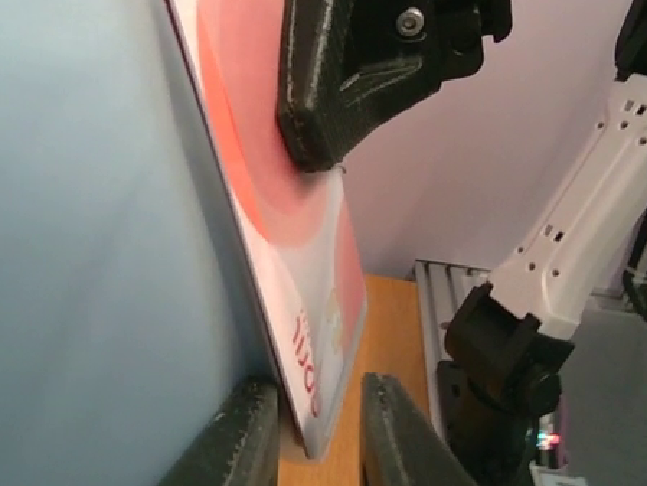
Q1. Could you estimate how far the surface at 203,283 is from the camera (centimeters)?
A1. Roughly 7.6 cm.

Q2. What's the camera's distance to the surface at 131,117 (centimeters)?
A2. Approximately 6.0 cm.

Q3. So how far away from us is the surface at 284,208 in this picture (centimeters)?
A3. I'd say 9.1 cm.

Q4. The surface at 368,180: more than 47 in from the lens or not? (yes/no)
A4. no

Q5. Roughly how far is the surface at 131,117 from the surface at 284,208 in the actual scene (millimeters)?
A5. Just about 35 mm.

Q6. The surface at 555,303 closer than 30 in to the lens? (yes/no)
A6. yes

